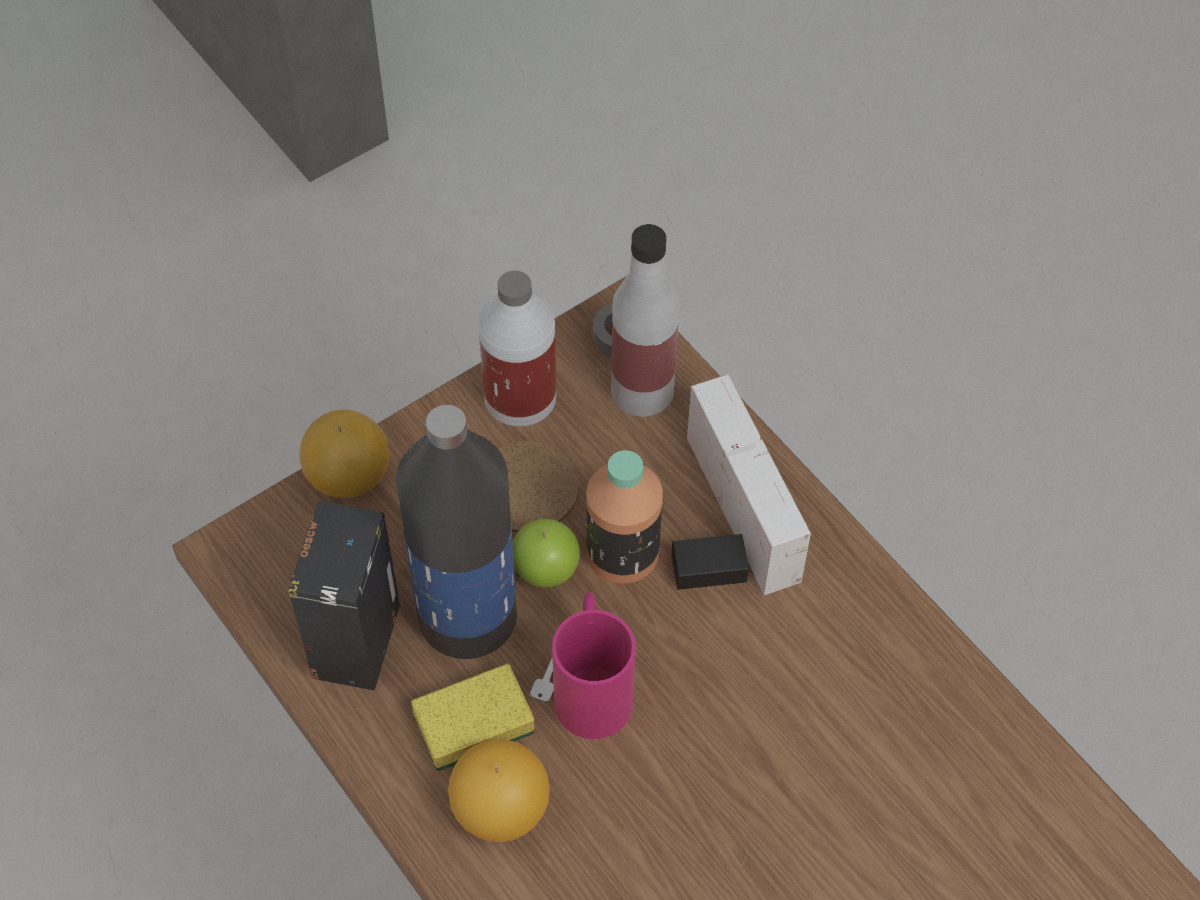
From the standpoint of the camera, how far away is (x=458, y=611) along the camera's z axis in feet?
5.315

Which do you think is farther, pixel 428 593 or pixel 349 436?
pixel 349 436

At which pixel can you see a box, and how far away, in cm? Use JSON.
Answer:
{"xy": [345, 594], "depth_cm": 154.5}

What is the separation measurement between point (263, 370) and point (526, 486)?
1099 mm

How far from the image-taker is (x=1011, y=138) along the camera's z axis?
3.039 metres

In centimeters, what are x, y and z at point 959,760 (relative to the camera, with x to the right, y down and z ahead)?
(30.6, 26.4, 164.6)

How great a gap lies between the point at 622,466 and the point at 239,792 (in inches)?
40.48

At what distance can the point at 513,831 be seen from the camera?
156.1 cm

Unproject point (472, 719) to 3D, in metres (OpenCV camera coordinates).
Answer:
(-0.108, 0.227, 1.632)

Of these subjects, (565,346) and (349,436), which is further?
(565,346)

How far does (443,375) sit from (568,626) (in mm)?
1229

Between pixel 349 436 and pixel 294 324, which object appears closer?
pixel 349 436

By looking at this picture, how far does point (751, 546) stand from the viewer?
1720mm

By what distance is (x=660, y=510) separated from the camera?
1673 mm

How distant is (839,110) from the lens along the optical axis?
3069mm

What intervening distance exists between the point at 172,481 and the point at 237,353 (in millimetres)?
229

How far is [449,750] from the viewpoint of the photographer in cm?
161.7

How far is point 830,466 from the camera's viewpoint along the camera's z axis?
8.887 ft
